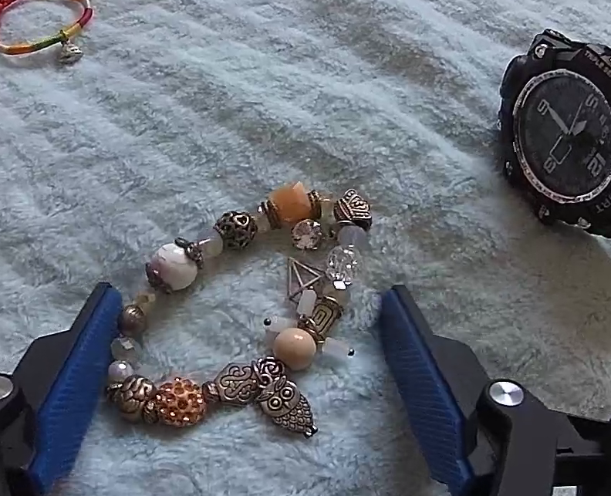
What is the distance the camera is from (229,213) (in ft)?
0.40

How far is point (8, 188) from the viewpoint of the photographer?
0.12 meters

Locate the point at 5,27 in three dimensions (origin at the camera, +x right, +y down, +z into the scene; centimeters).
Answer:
(-12.5, -9.0, 15.3)

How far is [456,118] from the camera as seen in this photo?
146mm

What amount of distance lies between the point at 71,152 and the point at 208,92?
0.05 meters

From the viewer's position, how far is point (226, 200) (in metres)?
0.13

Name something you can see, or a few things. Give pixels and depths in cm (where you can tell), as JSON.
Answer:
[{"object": "black sport watch", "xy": [588, 140], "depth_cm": 11.2}, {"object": "beaded charm bracelet", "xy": [241, 318]}]

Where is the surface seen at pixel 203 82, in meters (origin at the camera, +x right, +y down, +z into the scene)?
(-0.033, -0.054, 0.145)

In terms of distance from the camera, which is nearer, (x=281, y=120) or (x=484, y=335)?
(x=484, y=335)

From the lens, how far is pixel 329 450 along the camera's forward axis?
0.10 meters

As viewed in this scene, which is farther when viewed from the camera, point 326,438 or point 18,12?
point 18,12

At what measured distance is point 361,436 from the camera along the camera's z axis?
0.10m

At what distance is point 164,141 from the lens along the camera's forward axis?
0.437ft

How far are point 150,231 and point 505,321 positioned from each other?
95mm

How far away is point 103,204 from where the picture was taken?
12.1 centimetres

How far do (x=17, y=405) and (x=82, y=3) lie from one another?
16.8 cm

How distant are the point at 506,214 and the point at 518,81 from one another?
41mm
